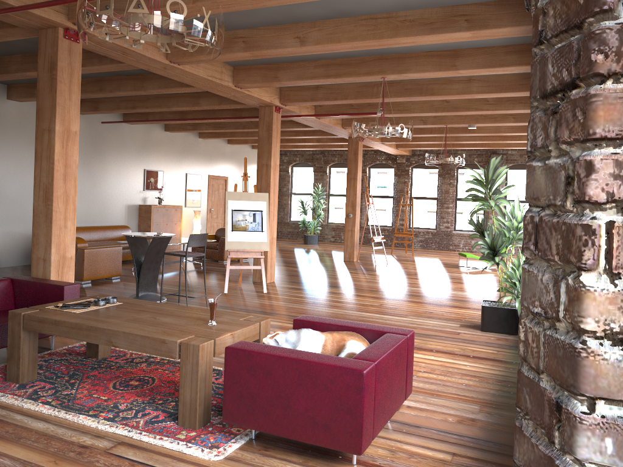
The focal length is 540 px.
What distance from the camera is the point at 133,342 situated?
11.6 feet

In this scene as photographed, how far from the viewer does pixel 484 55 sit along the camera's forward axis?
6448mm

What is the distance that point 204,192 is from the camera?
15.7m

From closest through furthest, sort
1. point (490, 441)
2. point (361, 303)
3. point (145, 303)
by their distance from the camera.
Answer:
point (490, 441) → point (145, 303) → point (361, 303)

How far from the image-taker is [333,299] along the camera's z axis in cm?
809

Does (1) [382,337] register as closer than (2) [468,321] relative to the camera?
Yes

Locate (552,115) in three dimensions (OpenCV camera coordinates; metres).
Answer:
(0.33, -0.13, 0.74)

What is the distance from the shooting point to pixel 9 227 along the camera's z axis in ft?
33.3

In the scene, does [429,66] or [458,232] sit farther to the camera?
[458,232]

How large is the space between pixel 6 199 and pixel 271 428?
9054 mm

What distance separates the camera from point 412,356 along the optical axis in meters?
3.70

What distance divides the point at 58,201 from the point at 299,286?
4.65 metres

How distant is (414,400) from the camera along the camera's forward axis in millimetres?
4036

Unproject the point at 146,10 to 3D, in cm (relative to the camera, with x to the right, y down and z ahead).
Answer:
(-83, -100, 270)

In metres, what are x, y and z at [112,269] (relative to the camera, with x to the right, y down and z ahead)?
(-3.35, 1.03, 9.09)

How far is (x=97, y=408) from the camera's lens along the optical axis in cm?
359

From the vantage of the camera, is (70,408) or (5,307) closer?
(70,408)

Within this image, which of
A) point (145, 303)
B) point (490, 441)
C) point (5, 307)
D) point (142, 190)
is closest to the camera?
point (490, 441)

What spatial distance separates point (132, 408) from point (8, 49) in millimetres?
5994

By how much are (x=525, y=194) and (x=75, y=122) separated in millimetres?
5533

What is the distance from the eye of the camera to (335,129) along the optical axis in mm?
11976

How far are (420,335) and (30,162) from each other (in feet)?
27.4

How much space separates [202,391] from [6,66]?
662 centimetres
